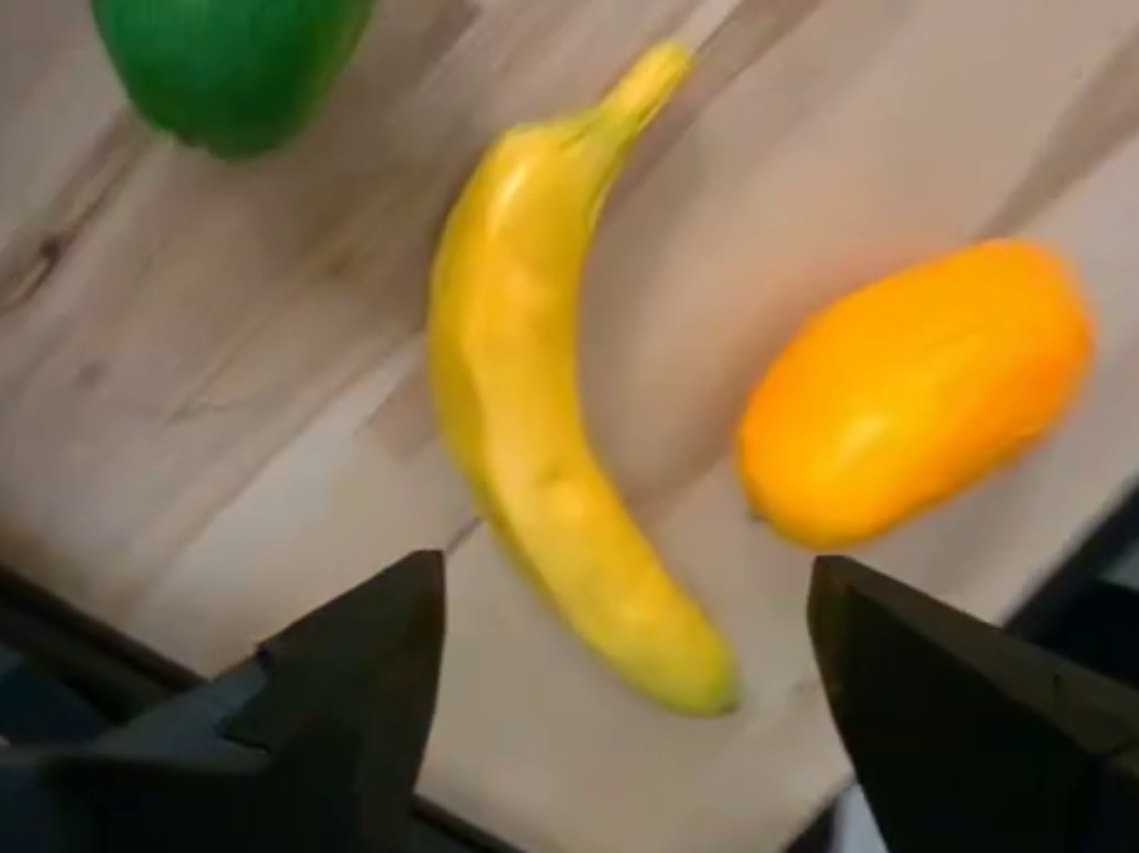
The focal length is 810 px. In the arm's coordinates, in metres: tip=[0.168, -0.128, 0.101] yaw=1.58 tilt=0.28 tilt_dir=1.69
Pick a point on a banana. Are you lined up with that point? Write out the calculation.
Banana: pixel (554, 425)
Spot straight below the gripper: (510, 417)
Offset right in the image: about 0.011 m
Offset up in the image: about -0.003 m
Image right, in the arm's axes = (cos(yaw), sin(yaw)) = (cos(1.58), sin(1.58)) = (-0.009, 1.000)
Image up, in the arm's axes = (-sin(yaw), cos(yaw)) = (-1.000, -0.009)
Move = offset right * image right + offset up * image up = 0.011 * (-0.009, 1.000) + (-0.003) * (-1.000, -0.009) = (0.003, 0.011) m
Goal = tip + move = (0.168, -0.128) + (0.003, 0.011) = (0.171, -0.117) m
Length of the move = sqrt(0.003^2 + 0.011^2) = 0.011 m
Lined up (within 0.02 m)? 0.011 < 0.02, so yes
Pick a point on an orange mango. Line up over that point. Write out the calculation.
Orange mango: pixel (914, 385)
Spot straight below the gripper: (510, 417)
Offset right in the image: about 0.099 m
Offset up in the image: about 0.005 m
Image right, in the arm's axes = (cos(yaw), sin(yaw)) = (cos(1.58), sin(1.58)) = (-0.009, 1.000)
Image up, in the arm's axes = (-sin(yaw), cos(yaw)) = (-1.000, -0.009)
Move = offset right * image right + offset up * image up = 0.099 * (-0.009, 1.000) + 0.005 * (-1.000, -0.009) = (-0.006, 0.099) m
Goal = tip + move = (0.168, -0.128) + (-0.006, 0.099) = (0.162, -0.029) m
Length of the move = sqrt((-0.006)^2 + 0.099^2) = 0.099 m
Lined up to begin with (within 0.02 m)? 0.099 >= 0.02, so no
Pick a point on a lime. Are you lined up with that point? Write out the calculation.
Lime: pixel (232, 58)
Spot straight below the gripper: (510, 417)
Offset right in the image: about -0.052 m
Offset up in the image: about 0.076 m
Image right, in the arm's axes = (cos(yaw), sin(yaw)) = (cos(1.58), sin(1.58)) = (-0.009, 1.000)
Image up, in the arm's axes = (-sin(yaw), cos(yaw)) = (-1.000, -0.009)
Move = offset right * image right + offset up * image up = -0.052 * (-0.009, 1.000) + 0.076 * (-1.000, -0.009) = (-0.076, -0.053) m
Goal = tip + move = (0.168, -0.128) + (-0.076, -0.053) = (0.092, -0.181) m
Length of the move = sqrt((-0.076)^2 + (-0.053)^2) = 0.093 m
Lined up (within 0.02 m)? 0.093 >= 0.02, so no
